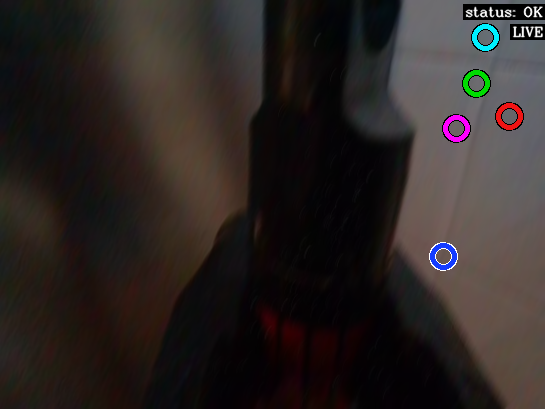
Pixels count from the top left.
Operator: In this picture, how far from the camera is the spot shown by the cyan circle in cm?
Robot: It's 28.3 centimeters away.
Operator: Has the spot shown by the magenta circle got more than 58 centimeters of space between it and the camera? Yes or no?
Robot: No.
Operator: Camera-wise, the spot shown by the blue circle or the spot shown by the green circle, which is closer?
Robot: It looks like the spot shown by the green circle is nearer.
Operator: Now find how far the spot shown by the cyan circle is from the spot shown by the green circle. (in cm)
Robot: approx 3.8 centimeters
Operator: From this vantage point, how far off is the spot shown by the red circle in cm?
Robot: It's about 29.6 centimeters away.
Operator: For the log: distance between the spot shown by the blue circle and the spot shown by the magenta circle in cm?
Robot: I get 16.1 centimeters.
